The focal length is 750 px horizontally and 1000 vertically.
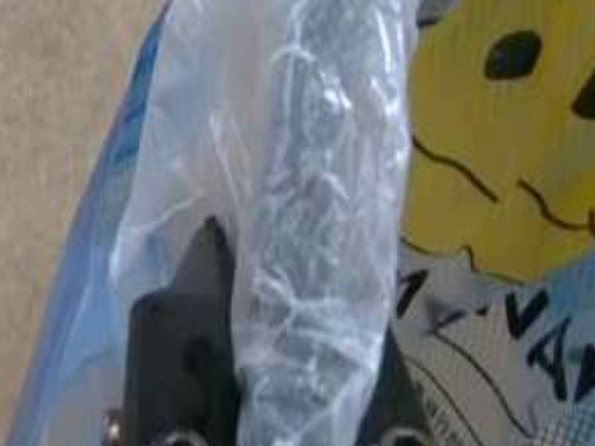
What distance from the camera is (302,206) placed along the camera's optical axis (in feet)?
0.348

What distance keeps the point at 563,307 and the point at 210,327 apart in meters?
0.158

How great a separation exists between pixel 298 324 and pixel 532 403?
0.175 meters

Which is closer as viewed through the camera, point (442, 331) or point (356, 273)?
point (356, 273)

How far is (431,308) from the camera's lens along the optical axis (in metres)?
0.257

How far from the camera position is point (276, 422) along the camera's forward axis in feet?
0.326

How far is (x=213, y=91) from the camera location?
0.131 meters

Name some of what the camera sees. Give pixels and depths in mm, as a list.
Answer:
- smiley (554, 137): 208 mm

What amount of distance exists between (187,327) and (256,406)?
18mm

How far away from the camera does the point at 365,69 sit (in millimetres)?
109

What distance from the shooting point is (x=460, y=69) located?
19.5cm

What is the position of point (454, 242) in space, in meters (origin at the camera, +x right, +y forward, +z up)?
(0.046, 0.236, -0.005)

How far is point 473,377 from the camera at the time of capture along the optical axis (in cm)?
26.6

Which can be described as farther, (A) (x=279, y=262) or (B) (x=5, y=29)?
(B) (x=5, y=29)

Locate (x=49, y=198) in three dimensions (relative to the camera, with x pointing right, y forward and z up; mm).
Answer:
(-179, 528, 14)

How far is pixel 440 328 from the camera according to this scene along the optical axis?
0.262 metres

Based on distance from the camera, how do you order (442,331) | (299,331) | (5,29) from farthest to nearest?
(5,29)
(442,331)
(299,331)
